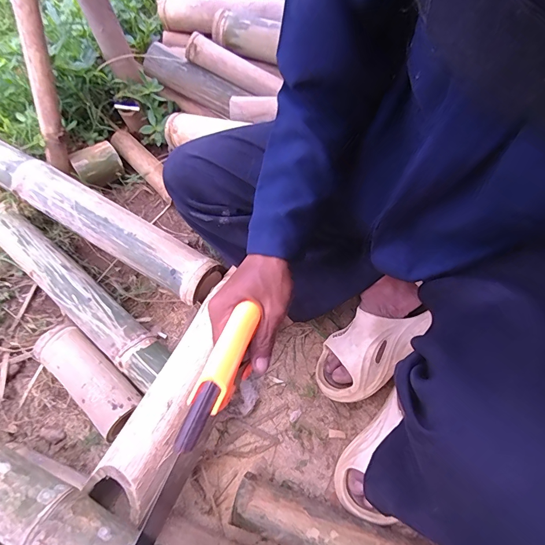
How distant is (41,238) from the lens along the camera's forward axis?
679 millimetres

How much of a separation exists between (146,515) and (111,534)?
0.05 meters

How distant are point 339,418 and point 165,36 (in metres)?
0.95

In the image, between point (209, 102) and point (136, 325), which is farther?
point (209, 102)

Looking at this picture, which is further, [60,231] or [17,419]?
[60,231]

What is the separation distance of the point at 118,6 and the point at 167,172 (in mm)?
571

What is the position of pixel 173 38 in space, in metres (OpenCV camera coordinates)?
(-0.246, -0.580, 0.896)

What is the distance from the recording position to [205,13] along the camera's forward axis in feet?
2.77

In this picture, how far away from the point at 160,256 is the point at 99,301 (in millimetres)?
147

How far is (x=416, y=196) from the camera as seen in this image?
0.31m

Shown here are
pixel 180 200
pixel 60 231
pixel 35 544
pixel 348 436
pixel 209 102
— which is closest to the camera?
pixel 35 544

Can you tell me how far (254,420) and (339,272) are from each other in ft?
0.91

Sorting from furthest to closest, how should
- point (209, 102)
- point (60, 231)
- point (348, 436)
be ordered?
point (209, 102) > point (60, 231) > point (348, 436)

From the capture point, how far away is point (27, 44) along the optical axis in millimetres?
591

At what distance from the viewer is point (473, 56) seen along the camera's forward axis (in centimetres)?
20.4

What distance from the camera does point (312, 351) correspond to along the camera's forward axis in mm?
643

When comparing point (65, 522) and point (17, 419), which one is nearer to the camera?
point (65, 522)

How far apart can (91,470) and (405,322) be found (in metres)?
0.55

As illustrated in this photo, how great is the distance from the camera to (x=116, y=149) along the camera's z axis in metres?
0.81

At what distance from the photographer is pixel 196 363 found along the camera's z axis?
0.50 m

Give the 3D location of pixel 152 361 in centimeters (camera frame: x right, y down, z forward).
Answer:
(-19.4, 14.4, 58.4)

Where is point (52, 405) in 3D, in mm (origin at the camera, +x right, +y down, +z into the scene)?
(-378, 228, 621)

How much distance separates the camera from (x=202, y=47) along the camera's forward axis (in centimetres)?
74.3
